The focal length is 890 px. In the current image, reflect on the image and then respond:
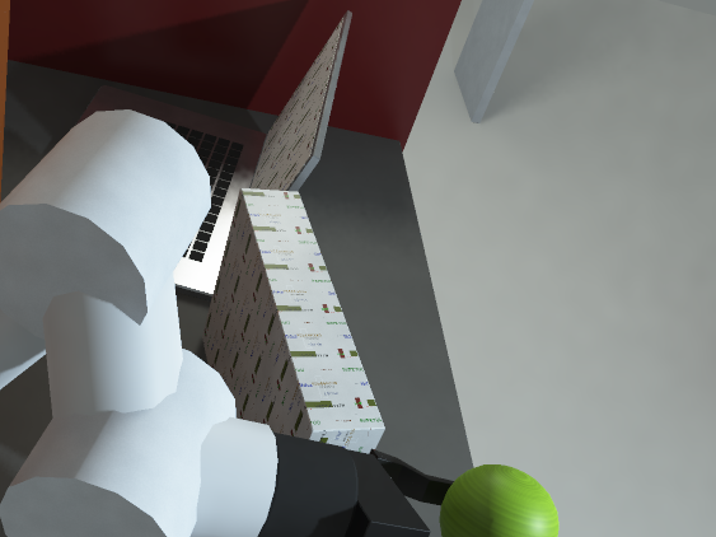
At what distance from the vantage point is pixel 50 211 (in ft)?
1.341

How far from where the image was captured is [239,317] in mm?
822

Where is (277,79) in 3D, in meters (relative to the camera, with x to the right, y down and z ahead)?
(-0.117, -0.275, 1.300)

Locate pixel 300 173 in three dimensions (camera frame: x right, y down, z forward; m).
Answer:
(-0.057, -0.094, 0.882)

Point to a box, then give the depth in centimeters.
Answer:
[286,341], 69.8 centimeters

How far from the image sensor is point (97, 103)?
1.204 metres

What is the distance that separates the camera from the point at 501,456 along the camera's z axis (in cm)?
218.5

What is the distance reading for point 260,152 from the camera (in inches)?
48.47

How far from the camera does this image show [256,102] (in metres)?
1.322

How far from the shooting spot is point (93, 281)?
42.9 cm

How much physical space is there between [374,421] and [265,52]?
75.4 cm

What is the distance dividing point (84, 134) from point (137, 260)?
88 mm

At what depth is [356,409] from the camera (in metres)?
0.666
